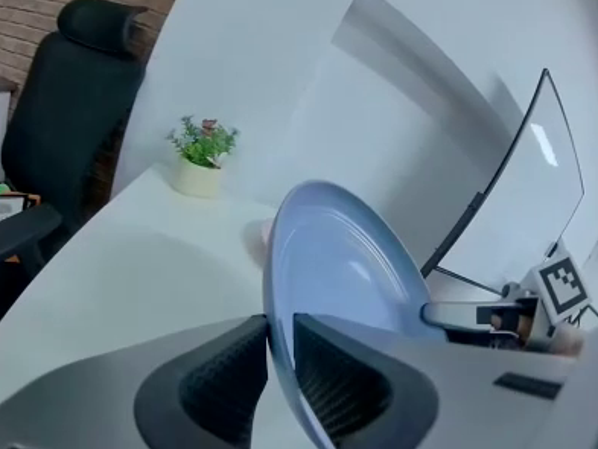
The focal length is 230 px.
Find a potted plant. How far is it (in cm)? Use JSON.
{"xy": [203, 145], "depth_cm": 49.0}
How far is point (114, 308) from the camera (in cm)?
21.9
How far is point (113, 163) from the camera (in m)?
0.757
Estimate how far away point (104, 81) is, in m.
0.504
